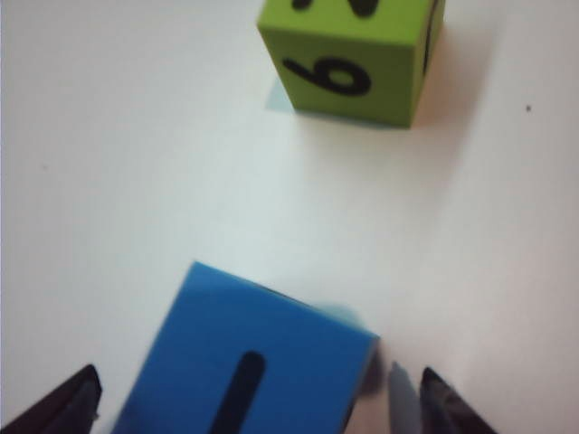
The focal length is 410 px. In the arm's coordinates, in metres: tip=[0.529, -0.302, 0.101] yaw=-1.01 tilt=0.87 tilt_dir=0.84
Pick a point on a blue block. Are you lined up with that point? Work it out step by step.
Blue block: pixel (249, 367)
Spot straight below the gripper: (258, 382)
Gap right in the picture ≈ -0.002 m
Gap up in the picture ≈ 0.004 m
Picture right, in the arm's axes = (cos(yaw), sin(yaw)) = (cos(-1.01), sin(-1.01)) = (0.532, -0.847)
Picture up, in the arm's axes = (-sin(yaw), cos(yaw)) = (0.847, 0.532)
Move = gap right × picture right + gap up × picture up = -0.002 × (0.532, -0.847) + 0.004 × (0.847, 0.532) = (0.002, 0.004) m
New position = tip + move = (0.529, -0.302) + (0.002, 0.004) = (0.531, -0.298) m
Distance to move = √(0.002² + 0.004²) = 0.004 m
Lined up (within 0.02 m)? 0.004 < 0.02, so yes
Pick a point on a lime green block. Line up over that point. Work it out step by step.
Lime green block: pixel (347, 53)
Spot straight below the gripper: (258, 382)
Gap right in the picture ≈ 0.021 m
Gap up in the picture ≈ 0.094 m
Picture right, in the arm's axes = (cos(yaw), sin(yaw)) = (cos(-1.01), sin(-1.01)) = (0.532, -0.847)
Picture up, in the arm's axes = (-sin(yaw), cos(yaw)) = (0.847, 0.532)
Move = gap right × picture right + gap up × picture up = 0.021 × (0.532, -0.847) + 0.094 × (0.847, 0.532) = (0.091, 0.032) m
New position = tip + move = (0.529, -0.302) + (0.091, 0.032) = (0.620, -0.270) m
Distance to move = √(0.091² + 0.032²) = 0.096 m
Lined up before moving (within 0.02 m)? 0.096 ≥ 0.02, so no
